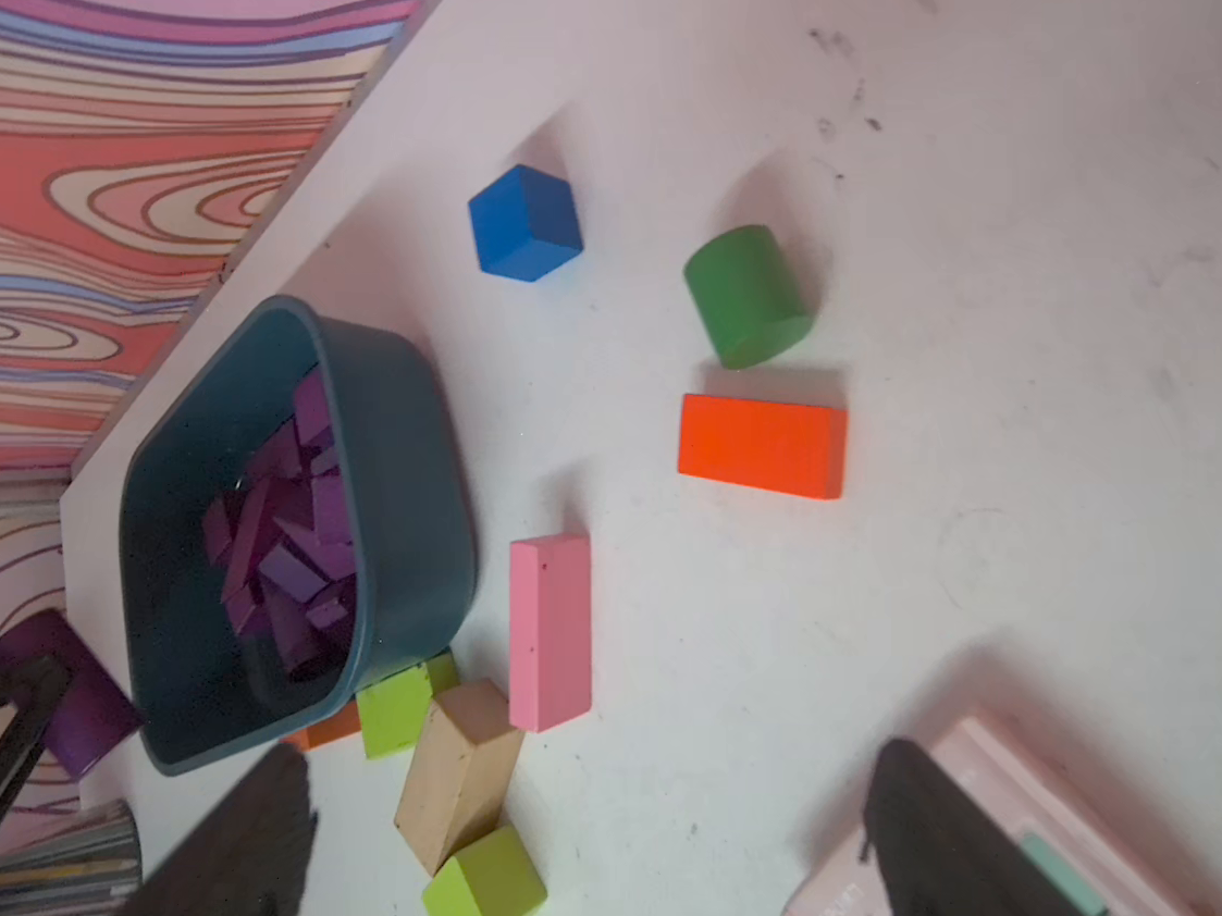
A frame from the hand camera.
1. If you're looking at the green cylinder located at (757, 321) in the image and want to look at the pink bar located at (554, 561) next, which way do you shift your gaze, right or left?
left
2. In a left-right mirrored copy of the photo, which side of the green cylinder located at (757, 321) is the pink bar located at (554, 561) on, right or left?
right
3. Suppose a haze effect is added that grows stronger toward the bottom of the picture; which of the pink bar located at (554, 561) or the green cylinder located at (757, 321) looks hazier?
the pink bar
